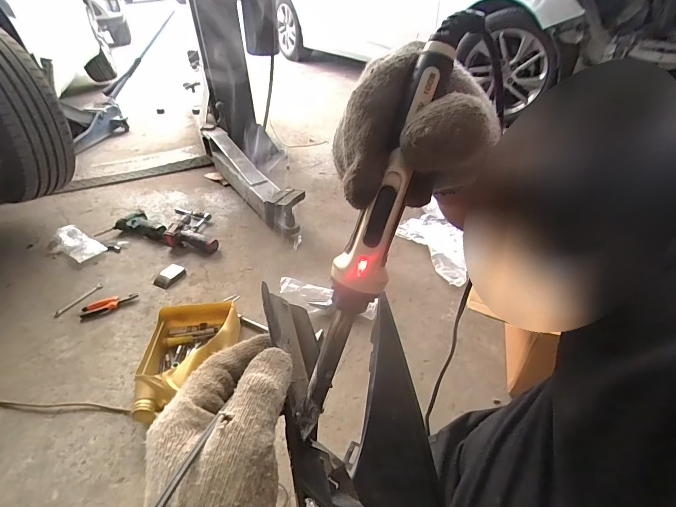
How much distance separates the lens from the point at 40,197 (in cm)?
157.6

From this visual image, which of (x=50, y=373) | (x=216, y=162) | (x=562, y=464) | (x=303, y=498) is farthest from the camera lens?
(x=216, y=162)

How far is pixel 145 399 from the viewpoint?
0.794 m

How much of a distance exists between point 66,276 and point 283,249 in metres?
0.734

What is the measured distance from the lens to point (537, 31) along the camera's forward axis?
1979mm

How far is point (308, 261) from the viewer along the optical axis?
129.0 centimetres

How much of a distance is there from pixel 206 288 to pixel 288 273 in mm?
266

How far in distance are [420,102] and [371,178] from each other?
40 mm

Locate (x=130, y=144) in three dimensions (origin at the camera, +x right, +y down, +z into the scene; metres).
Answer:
(-1.296, -0.684, 2.292)

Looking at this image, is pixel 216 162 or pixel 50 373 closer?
pixel 50 373

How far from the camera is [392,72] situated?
0.168 m

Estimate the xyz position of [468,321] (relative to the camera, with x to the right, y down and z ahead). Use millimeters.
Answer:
(365, 191, 1024)

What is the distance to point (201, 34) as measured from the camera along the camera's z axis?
162.4 cm

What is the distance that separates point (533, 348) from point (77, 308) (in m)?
1.246

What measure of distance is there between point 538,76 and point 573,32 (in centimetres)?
28.5

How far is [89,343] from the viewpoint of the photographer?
3.317ft

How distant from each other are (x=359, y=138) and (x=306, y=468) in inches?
7.40

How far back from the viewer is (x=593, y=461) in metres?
0.231

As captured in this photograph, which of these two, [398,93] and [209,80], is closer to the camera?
[398,93]

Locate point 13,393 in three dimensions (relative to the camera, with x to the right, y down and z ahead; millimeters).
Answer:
(-786, 338, 885)

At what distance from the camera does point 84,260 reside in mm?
1293

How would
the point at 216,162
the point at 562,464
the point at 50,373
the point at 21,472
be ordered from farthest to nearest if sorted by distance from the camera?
the point at 216,162, the point at 50,373, the point at 21,472, the point at 562,464
